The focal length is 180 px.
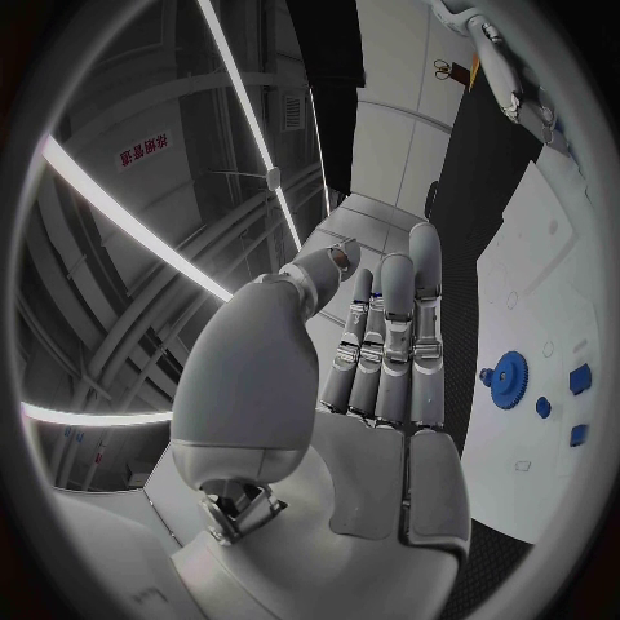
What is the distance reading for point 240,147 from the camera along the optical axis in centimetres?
204.7

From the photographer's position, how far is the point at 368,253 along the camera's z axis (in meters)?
1.629

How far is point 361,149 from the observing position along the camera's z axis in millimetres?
1452

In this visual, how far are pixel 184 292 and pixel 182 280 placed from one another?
13.0 cm

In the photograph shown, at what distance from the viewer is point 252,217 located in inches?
82.24

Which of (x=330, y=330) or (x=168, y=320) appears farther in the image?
(x=168, y=320)

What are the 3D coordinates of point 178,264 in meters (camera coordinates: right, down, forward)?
(-1.037, -0.279, 1.096)

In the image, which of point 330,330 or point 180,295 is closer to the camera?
point 330,330

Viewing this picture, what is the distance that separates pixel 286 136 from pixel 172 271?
3.275m

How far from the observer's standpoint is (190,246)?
1539mm

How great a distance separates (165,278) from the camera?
1.352 metres

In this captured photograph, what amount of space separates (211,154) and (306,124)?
9.077ft

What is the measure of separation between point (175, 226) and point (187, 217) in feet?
0.558

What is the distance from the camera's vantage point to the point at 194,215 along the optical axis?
1568 mm

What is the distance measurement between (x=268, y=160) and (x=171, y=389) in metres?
2.648

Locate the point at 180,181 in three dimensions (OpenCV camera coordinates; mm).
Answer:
(-1380, -1061, 1314)

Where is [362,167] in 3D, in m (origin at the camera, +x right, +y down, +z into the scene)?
(0.522, -1.219, 1.602)

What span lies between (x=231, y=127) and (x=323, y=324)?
2553 millimetres

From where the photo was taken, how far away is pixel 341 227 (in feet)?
6.108

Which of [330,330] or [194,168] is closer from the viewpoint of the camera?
[330,330]

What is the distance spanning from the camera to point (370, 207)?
2.102 meters
